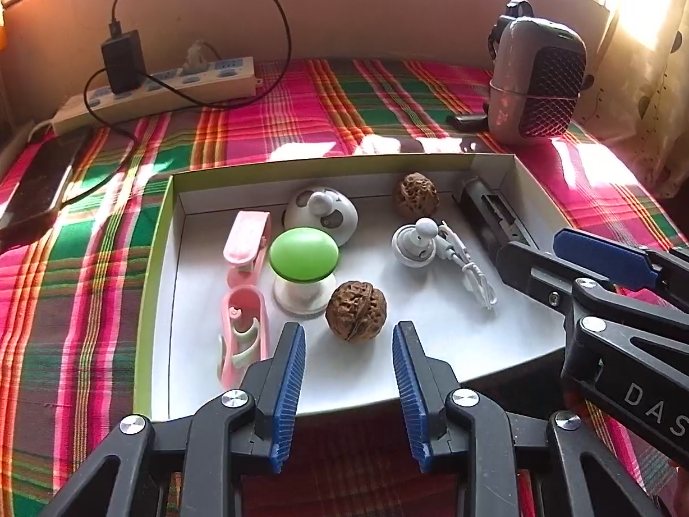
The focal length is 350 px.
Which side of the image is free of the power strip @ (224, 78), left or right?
right
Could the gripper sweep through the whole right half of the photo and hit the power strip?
no
